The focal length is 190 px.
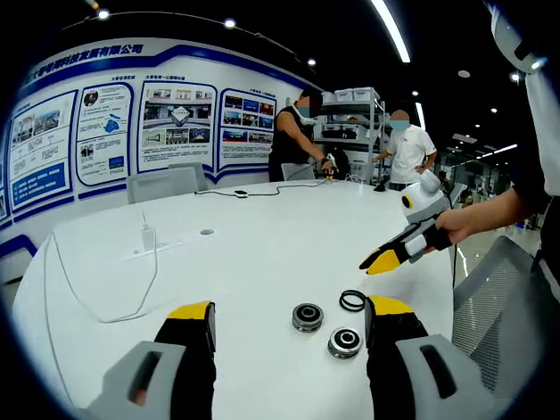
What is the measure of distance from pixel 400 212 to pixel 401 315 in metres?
0.85

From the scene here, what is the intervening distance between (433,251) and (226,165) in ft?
7.55

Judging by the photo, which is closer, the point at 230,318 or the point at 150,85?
the point at 230,318

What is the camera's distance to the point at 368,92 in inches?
74.71

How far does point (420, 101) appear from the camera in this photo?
8.945 feet

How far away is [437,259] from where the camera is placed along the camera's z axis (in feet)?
1.18

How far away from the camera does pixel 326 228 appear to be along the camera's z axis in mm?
555

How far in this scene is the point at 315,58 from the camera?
2.23m

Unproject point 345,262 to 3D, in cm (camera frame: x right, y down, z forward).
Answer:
(13.9, 11.2, 37.5)

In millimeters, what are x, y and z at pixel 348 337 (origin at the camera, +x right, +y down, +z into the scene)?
(79, 150, 175)

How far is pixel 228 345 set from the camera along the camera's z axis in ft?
0.59

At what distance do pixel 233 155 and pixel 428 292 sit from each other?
2399 mm

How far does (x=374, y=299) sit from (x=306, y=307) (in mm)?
160

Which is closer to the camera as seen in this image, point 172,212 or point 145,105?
point 172,212

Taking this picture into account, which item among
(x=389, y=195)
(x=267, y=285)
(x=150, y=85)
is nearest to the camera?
(x=267, y=285)

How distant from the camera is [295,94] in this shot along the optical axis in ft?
8.88

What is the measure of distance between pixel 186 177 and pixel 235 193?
0.32 metres

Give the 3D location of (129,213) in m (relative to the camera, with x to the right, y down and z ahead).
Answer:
(-0.632, 0.010, 0.609)

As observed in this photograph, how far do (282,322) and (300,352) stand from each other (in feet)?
0.18

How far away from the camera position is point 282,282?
314mm

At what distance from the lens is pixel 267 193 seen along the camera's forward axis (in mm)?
1014

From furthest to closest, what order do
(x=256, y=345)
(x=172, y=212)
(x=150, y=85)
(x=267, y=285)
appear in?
(x=150, y=85) > (x=172, y=212) > (x=267, y=285) > (x=256, y=345)
